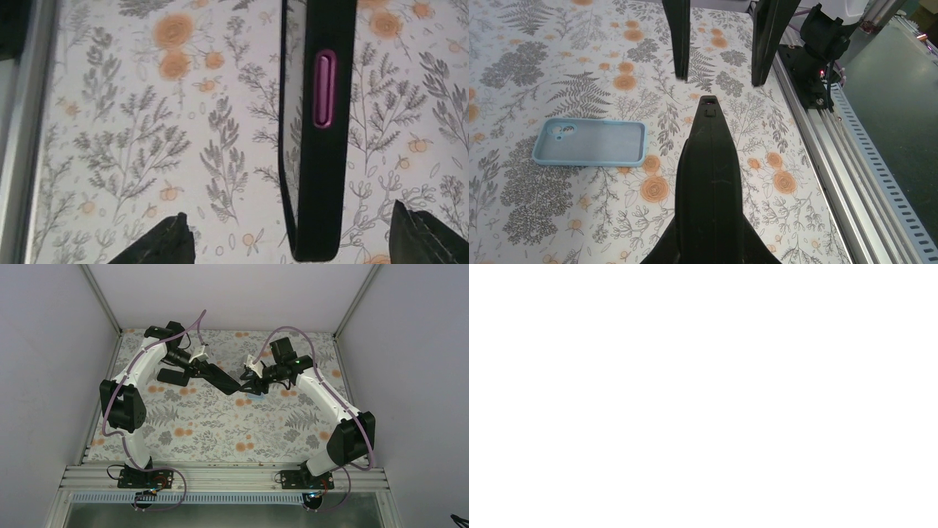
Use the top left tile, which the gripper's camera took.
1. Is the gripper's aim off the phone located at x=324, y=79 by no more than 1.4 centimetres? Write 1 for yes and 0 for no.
0
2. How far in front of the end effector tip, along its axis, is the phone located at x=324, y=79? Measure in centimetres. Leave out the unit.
1.6
